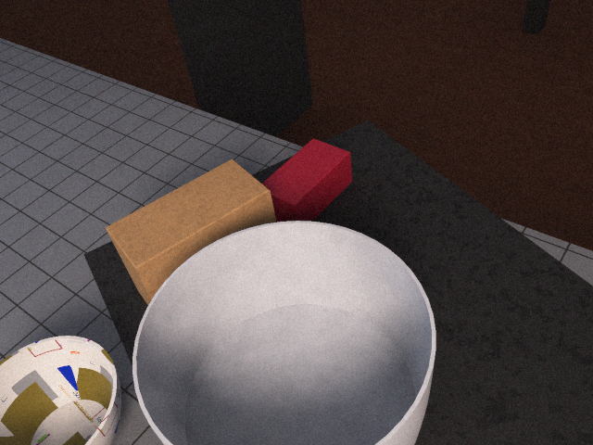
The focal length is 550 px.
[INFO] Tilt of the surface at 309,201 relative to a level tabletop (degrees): 90 deg
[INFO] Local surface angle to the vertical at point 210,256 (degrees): 0 deg
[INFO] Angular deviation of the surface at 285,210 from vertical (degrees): 0 deg
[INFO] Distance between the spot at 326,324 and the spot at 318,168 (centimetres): 13.2cm
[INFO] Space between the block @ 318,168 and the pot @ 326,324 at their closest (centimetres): 6.8cm
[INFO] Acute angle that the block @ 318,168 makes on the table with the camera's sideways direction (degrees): 52 deg
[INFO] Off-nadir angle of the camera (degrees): 45 deg
